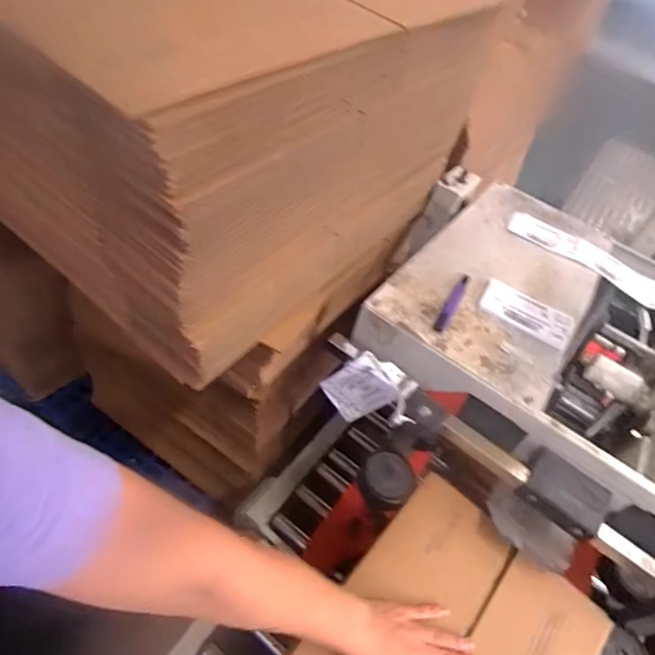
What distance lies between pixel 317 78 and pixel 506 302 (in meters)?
0.439

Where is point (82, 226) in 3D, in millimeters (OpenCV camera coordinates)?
(-269, -111, 508)

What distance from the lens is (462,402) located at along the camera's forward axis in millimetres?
634

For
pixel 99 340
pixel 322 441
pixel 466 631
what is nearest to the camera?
pixel 466 631

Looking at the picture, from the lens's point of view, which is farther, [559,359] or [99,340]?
[99,340]

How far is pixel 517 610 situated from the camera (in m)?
0.546

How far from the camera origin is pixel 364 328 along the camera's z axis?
67.7 centimetres

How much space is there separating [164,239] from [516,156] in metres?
1.194

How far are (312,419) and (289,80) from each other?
875 millimetres

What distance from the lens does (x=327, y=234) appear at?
2.049ft

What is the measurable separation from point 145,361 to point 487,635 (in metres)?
0.903

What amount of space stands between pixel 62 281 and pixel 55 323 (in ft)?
0.391

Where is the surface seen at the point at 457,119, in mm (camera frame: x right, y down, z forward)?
(215, -344, 763)

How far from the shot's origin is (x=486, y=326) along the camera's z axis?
0.664 meters

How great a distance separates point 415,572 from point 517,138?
1.201 metres

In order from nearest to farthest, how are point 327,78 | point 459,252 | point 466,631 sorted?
point 327,78, point 466,631, point 459,252

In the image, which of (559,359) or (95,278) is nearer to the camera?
(95,278)

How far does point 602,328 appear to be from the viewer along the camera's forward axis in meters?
0.708

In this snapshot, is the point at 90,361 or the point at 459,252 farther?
the point at 90,361

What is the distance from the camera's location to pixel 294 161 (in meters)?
0.468

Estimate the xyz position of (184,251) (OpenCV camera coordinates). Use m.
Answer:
(-0.130, -0.069, 0.420)

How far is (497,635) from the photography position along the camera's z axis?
533 mm

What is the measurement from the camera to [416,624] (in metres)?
0.515
